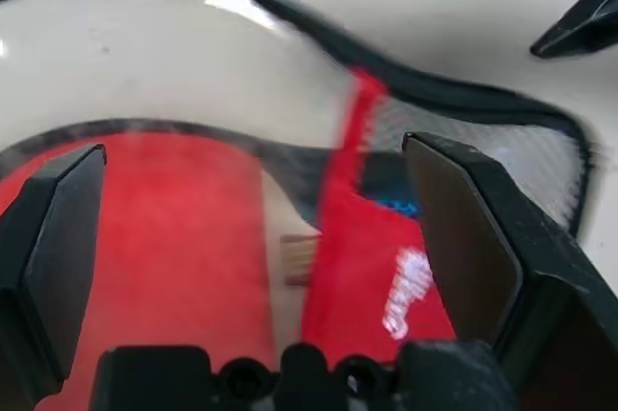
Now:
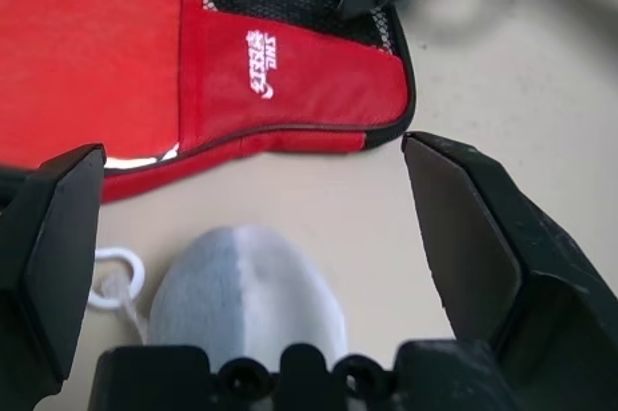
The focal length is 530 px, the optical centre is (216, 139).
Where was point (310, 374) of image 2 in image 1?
on the gripper
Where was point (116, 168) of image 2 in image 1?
hidden
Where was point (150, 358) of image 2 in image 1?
on the gripper
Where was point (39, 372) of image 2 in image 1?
on the gripper
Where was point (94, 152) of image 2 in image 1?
on the gripper
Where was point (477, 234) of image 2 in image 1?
on the gripper
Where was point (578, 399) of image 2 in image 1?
on the gripper
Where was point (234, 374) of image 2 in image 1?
on the gripper
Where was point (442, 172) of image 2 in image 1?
on the gripper
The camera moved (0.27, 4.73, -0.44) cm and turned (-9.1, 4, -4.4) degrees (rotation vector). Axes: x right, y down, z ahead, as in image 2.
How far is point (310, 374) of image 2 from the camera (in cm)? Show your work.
Match in image 1: it moves with the camera, so can't triangulate
Depth: about 6.3 cm
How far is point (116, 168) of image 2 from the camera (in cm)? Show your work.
Match in image 1: hidden, so can't triangulate
Depth: about 23.2 cm
